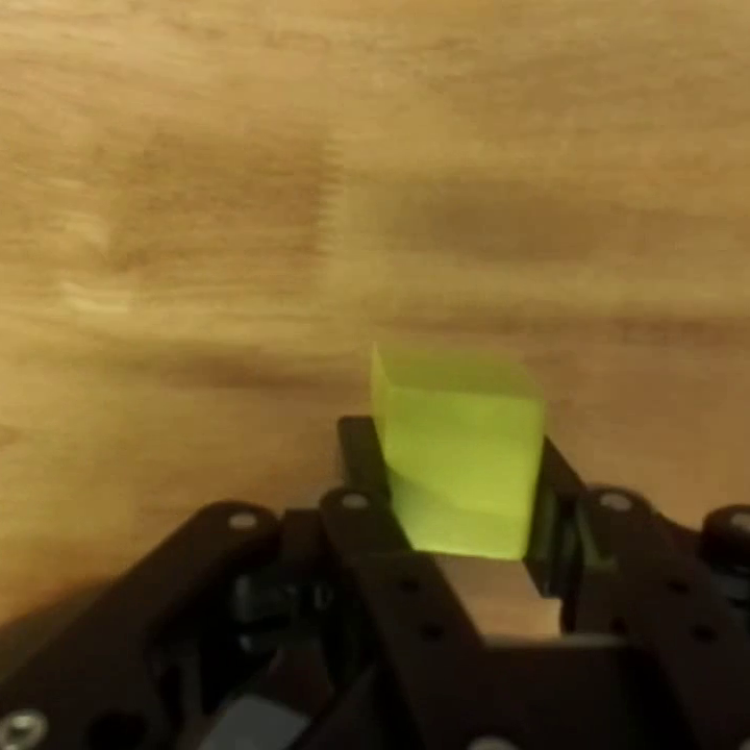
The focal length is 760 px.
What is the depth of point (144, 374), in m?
0.219
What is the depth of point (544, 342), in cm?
21.2
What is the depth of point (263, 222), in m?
0.201
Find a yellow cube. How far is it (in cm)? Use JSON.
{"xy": [457, 404], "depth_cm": 14.0}
